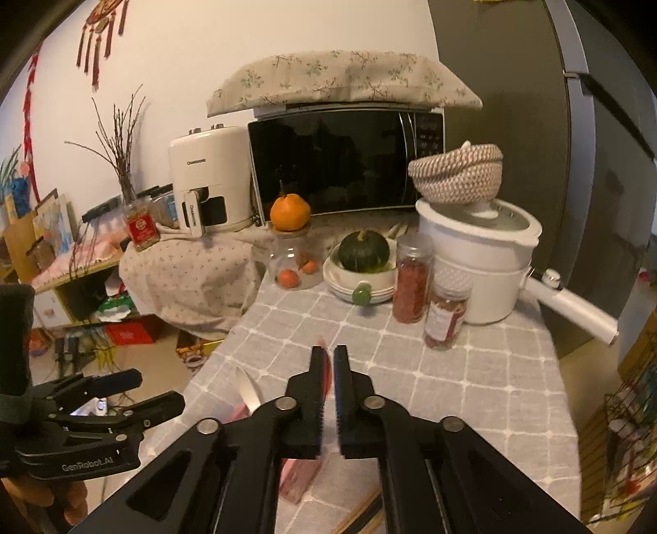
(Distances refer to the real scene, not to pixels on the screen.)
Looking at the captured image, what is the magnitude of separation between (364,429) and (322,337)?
34.4 cm

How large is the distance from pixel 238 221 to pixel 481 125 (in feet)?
2.468

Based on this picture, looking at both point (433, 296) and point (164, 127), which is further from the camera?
point (164, 127)

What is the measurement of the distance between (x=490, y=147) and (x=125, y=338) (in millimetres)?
1322

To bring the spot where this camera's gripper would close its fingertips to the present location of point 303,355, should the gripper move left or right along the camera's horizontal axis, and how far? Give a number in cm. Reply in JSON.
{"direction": "left", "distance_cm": 4.3}

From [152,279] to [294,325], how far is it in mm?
475

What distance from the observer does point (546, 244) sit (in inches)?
16.17

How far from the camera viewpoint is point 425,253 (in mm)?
352

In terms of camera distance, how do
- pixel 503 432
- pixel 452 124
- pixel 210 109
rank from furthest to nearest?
pixel 452 124, pixel 210 109, pixel 503 432

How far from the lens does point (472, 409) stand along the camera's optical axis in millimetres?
269

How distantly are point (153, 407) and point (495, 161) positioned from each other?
0.498 m

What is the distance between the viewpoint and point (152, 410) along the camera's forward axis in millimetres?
117

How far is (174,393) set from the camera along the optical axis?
0.455 ft

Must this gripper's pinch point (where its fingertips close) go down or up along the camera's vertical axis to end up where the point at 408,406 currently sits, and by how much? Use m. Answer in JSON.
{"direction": "down", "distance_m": 0.117}

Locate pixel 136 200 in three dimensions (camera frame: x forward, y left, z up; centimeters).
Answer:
(58.0, 60.5, 27.6)

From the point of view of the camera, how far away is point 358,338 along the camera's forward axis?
407 millimetres

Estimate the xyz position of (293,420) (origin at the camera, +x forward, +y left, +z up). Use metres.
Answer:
(0.076, 0.012, -0.044)

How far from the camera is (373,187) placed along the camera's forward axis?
541mm

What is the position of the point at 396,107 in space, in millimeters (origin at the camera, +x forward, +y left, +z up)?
(439, -146, 399)

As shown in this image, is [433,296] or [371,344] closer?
[433,296]

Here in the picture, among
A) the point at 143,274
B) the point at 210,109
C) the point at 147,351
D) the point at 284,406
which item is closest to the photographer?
the point at 284,406

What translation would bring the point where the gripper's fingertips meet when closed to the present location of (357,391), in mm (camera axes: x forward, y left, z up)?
(-38, -9, -3)

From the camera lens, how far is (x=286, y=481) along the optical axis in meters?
0.162

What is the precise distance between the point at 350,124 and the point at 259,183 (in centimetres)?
23.6

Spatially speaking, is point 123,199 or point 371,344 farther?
point 123,199

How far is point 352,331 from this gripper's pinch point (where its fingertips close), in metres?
0.295

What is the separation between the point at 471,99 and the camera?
371mm
